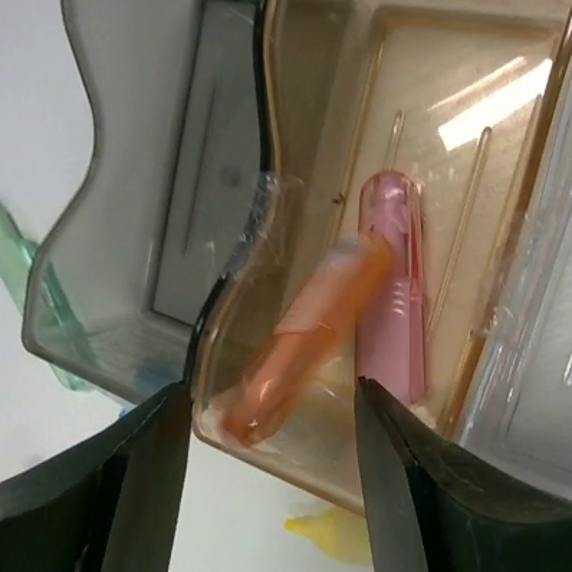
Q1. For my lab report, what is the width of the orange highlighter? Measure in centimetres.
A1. 2.0

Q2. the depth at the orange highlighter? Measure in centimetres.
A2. 19.5

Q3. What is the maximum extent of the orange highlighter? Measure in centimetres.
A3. 8.5

